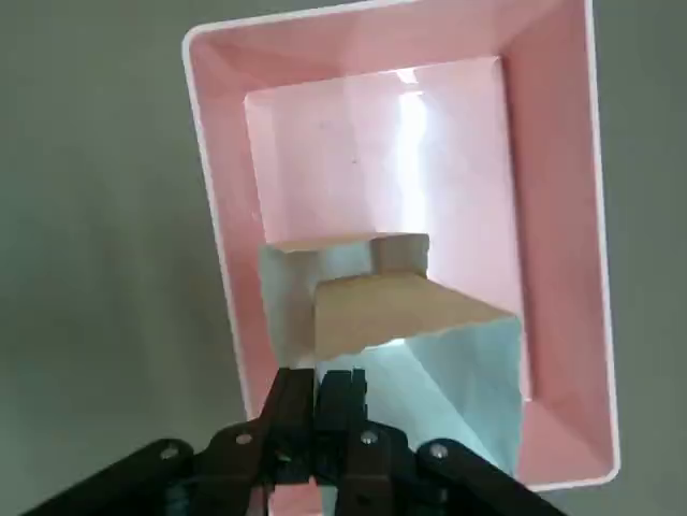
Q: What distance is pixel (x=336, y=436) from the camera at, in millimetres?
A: 110 millimetres
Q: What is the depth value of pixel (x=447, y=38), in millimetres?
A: 296 millimetres
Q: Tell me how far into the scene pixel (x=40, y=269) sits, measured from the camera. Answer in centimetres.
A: 36.0 centimetres
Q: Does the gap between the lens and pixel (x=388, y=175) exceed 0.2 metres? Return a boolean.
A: True
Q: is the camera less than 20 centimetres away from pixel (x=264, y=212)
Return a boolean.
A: False
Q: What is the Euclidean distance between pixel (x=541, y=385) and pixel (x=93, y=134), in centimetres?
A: 43.7 centimetres
